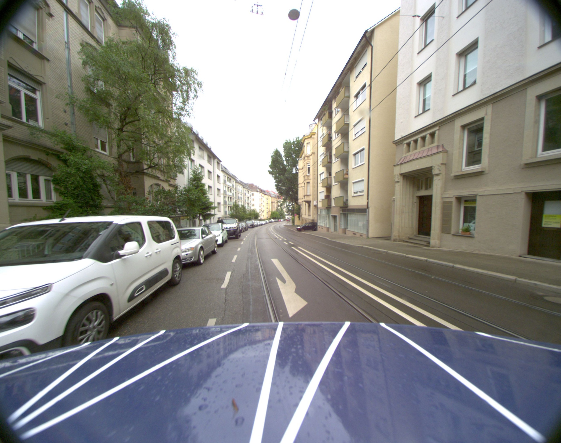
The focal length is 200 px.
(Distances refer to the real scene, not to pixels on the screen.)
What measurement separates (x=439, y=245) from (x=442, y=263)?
3466mm

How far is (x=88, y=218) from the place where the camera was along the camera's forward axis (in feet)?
31.7

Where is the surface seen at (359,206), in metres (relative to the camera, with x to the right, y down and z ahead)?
(6.92, -1.58, 17.60)

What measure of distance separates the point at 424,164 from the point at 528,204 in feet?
14.6

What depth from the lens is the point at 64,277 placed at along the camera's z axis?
2.29 meters

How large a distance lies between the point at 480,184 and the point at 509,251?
2.78 metres

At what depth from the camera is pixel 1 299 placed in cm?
183

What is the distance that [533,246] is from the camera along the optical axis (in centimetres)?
675

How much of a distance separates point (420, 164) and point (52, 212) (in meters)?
18.4

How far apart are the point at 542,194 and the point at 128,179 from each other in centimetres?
1822

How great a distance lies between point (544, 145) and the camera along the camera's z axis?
7.00 m

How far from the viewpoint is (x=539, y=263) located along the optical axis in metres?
6.41

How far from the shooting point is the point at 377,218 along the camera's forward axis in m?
15.9

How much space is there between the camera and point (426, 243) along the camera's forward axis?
36.2 feet

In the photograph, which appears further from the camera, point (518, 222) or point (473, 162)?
point (473, 162)

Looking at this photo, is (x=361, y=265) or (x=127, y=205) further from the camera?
(x=127, y=205)

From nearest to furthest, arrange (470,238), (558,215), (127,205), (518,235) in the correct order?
(558,215), (518,235), (470,238), (127,205)

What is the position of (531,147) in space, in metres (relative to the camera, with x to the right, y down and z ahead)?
(8.35, -2.55, 6.59)

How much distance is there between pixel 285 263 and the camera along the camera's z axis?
304 inches

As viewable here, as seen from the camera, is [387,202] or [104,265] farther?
[387,202]

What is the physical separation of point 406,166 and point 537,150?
17.1 feet

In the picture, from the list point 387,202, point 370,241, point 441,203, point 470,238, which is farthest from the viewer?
point 387,202

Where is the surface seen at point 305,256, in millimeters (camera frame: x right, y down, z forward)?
(1118, 1527, 9104)
